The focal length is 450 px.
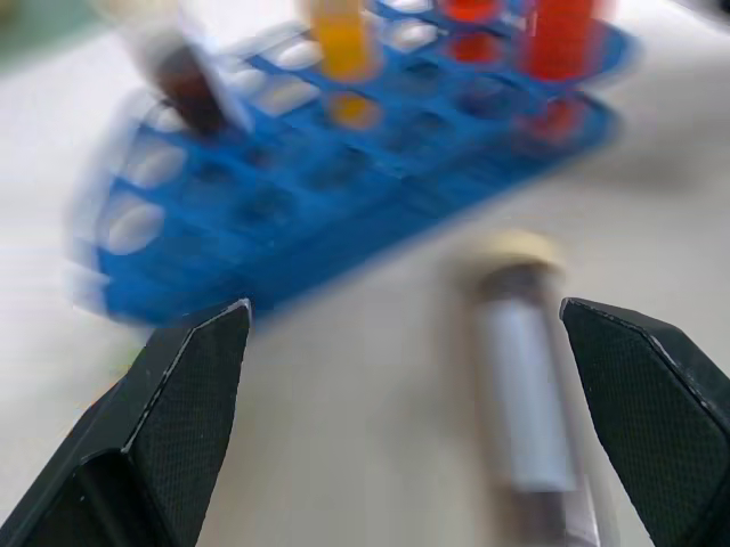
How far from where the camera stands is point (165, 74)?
18.0cm

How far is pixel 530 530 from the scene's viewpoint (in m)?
0.127

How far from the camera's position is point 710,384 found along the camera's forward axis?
0.063 meters

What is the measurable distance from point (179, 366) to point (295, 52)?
8.77 inches

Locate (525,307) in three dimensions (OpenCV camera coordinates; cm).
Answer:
(5.6, 1.1, 15.7)

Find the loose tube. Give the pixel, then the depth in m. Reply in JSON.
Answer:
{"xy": [525, 411], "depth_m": 0.139}

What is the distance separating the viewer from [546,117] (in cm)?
20.1

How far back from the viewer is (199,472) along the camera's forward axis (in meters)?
0.071

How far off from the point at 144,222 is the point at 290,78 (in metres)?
0.103

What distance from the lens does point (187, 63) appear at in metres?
0.180

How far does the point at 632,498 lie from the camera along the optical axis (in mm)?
76

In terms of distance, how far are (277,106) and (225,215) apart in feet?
0.225

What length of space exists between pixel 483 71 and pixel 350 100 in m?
0.062

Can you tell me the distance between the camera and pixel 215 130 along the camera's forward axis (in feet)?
0.681

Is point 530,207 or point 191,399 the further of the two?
point 530,207

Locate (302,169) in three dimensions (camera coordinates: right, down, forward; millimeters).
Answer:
(-27, -46, 196)

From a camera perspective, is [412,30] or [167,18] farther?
[412,30]

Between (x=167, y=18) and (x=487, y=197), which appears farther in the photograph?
(x=487, y=197)
